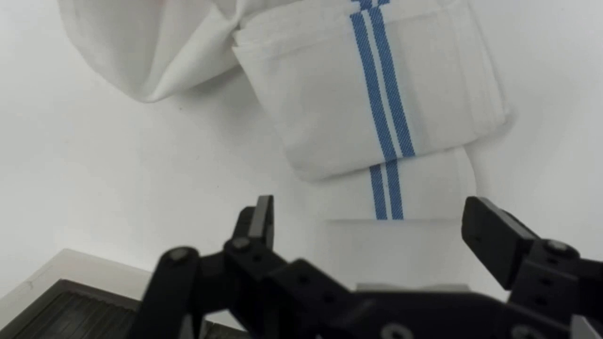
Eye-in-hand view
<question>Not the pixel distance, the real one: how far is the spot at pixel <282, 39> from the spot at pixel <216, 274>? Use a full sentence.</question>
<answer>The distance of the spot at pixel <282, 39> from the spot at pixel <216, 274> is about 21.2 centimeters.</answer>
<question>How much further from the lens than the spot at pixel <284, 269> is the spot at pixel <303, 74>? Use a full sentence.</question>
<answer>Along the viewing axis, the spot at pixel <303, 74> lies beyond the spot at pixel <284, 269> by 18.8 centimeters.</answer>
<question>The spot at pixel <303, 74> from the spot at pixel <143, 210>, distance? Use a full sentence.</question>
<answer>The spot at pixel <303, 74> and the spot at pixel <143, 210> sit about 27.0 centimeters from each other.</answer>
